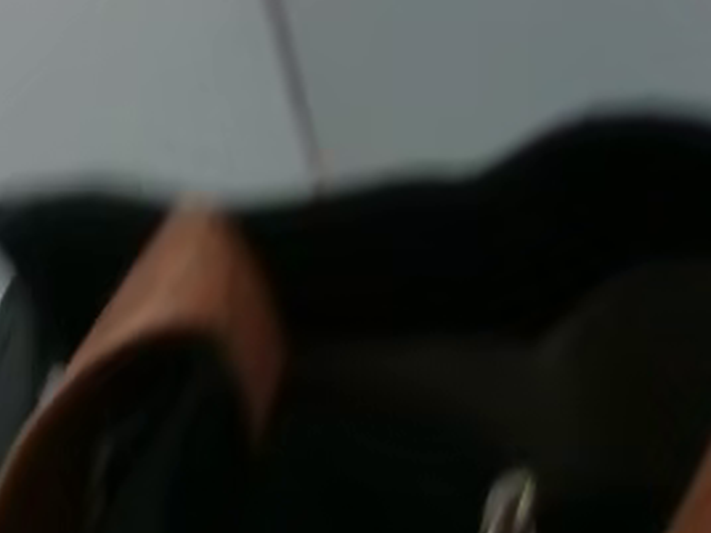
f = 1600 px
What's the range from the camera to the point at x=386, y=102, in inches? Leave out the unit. 35.1
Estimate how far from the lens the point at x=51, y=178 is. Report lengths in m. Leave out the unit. 0.894
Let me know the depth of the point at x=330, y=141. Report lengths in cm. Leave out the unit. 93.4
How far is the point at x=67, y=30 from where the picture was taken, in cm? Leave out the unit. 91.5
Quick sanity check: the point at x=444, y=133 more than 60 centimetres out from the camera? yes
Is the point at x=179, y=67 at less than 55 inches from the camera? yes
